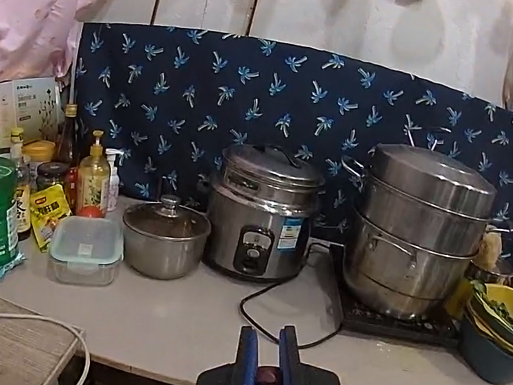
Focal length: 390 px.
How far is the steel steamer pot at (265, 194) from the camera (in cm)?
82.5
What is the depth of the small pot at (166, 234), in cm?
80.8
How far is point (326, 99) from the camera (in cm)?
94.4
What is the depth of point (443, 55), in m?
0.98
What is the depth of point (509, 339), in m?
0.63
